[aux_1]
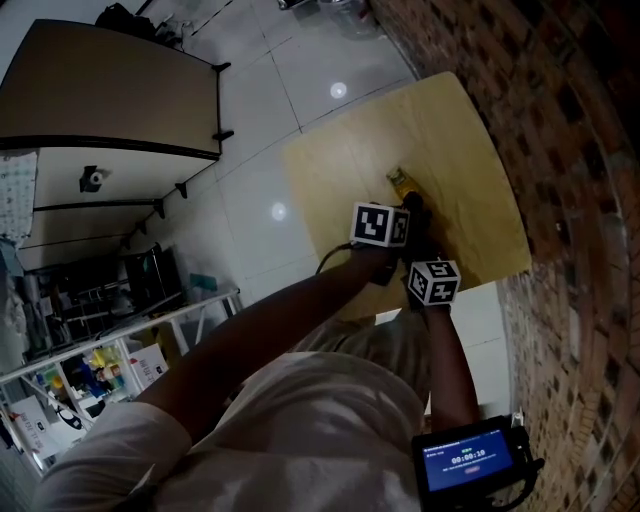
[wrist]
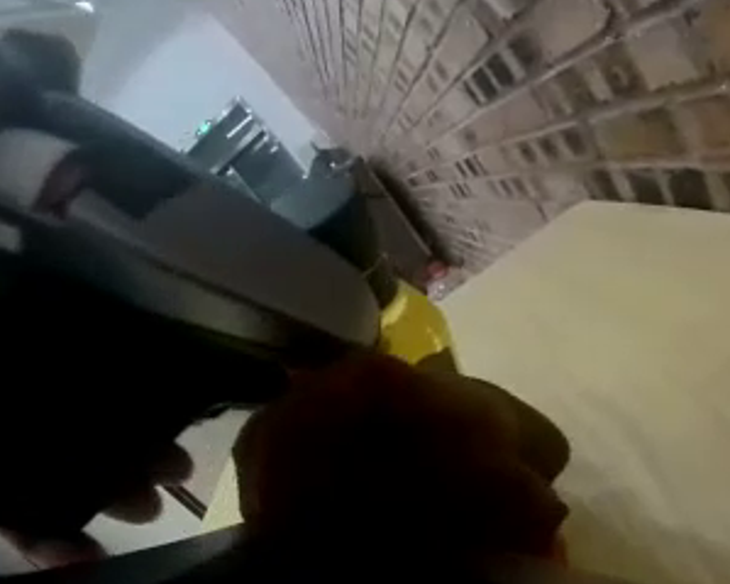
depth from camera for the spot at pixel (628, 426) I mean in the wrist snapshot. around 17.1 cm
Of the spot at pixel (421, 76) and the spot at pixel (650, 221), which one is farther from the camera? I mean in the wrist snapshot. the spot at pixel (421, 76)
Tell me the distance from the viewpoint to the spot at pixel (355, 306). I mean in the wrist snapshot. around 9.0 cm
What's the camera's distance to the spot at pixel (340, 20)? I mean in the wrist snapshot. around 80.3 cm
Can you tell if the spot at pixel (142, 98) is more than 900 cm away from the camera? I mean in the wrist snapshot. no
